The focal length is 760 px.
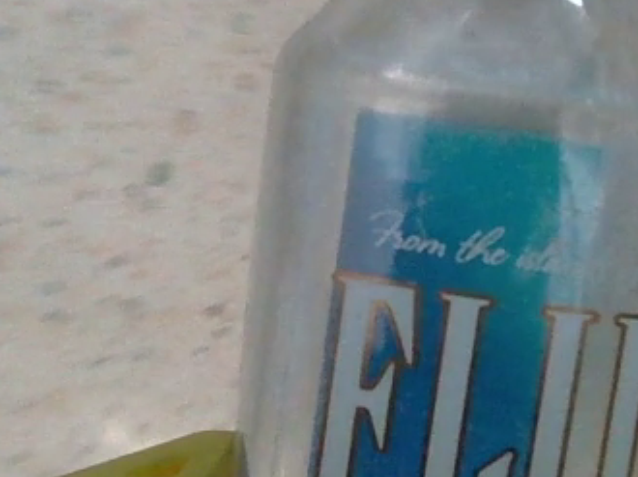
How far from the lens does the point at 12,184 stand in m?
0.164

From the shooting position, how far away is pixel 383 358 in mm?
76

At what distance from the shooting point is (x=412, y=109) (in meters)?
0.073

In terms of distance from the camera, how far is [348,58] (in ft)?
0.254

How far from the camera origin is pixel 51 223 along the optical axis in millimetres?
163

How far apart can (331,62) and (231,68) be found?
7.6cm

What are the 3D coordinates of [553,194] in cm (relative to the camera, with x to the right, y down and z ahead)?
(2.3, -0.4, 7.1)

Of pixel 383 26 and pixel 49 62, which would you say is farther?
pixel 49 62

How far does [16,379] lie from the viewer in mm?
170

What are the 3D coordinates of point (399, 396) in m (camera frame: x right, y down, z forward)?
(0.008, 0.016, 0.076)

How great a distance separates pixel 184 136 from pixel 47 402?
63 mm

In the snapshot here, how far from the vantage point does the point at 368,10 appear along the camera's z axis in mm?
80

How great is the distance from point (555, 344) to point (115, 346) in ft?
0.367

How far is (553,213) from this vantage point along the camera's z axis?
0.071 meters

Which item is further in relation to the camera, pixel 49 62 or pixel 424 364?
pixel 49 62

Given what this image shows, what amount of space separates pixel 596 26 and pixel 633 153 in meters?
0.014

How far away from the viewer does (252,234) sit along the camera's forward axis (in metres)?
0.154

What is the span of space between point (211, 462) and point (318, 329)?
0.019 metres

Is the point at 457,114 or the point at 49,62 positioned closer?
the point at 457,114

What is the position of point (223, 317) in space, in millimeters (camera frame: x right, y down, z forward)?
(-19, 16, 158)
